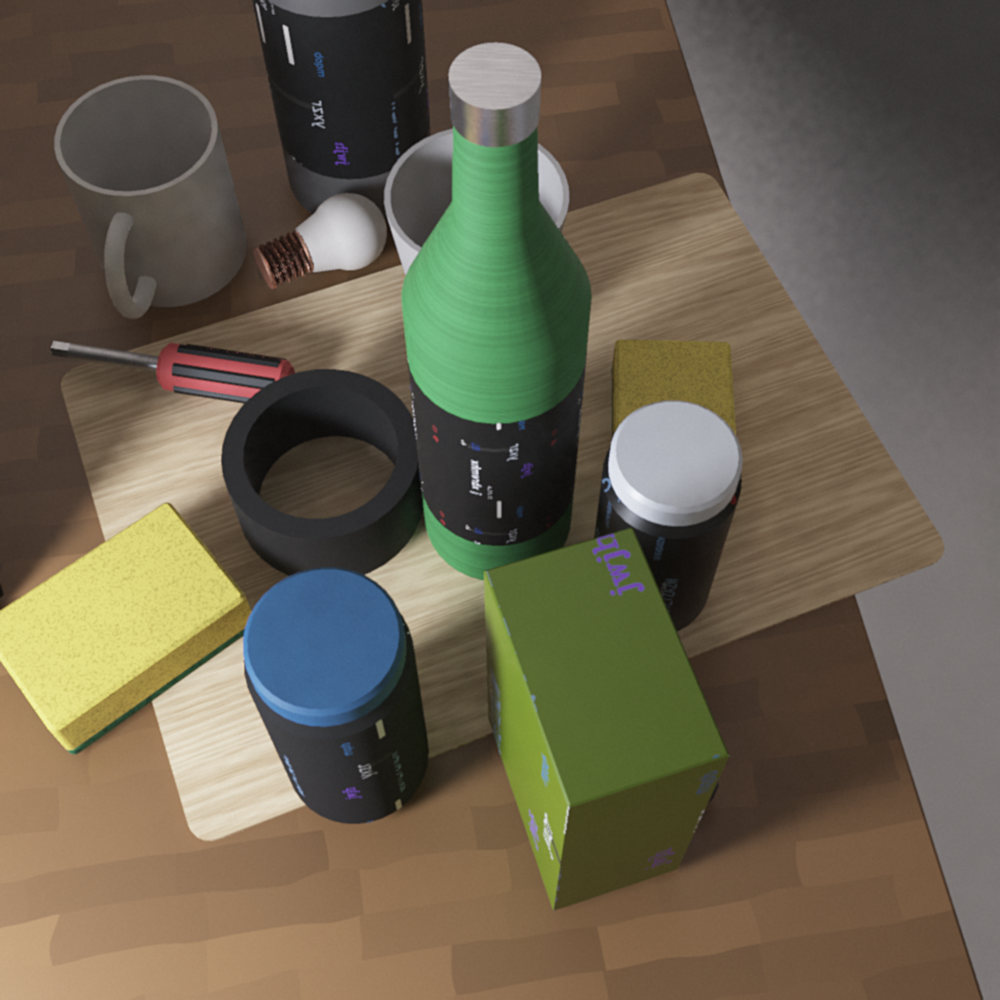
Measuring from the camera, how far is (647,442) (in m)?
0.57

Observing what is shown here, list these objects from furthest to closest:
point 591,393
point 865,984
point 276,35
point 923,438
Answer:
1. point 923,438
2. point 591,393
3. point 276,35
4. point 865,984

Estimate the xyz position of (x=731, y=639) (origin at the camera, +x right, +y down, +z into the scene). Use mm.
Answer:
(114, 69, 667)

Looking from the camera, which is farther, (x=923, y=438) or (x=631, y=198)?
(x=923, y=438)

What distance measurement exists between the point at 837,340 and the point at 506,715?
109.6 cm

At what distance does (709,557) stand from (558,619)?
0.422 feet

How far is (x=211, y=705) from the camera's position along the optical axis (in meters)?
0.65

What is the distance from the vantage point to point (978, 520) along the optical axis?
4.725ft

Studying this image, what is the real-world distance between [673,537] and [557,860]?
0.463 ft

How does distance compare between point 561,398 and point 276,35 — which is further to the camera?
point 276,35

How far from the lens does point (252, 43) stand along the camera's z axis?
872 millimetres

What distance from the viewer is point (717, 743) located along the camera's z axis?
0.47 m

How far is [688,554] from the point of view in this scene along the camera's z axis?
0.58 meters

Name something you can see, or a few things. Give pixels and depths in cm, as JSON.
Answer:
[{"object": "sponge", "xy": [120, 627], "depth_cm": 63.2}, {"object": "jar", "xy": [673, 496], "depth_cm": 55.7}]

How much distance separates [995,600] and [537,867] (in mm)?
926

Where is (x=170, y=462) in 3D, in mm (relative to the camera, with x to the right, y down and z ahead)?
(-175, -20, 717)

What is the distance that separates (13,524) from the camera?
70.2 cm

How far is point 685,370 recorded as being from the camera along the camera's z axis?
2.338ft
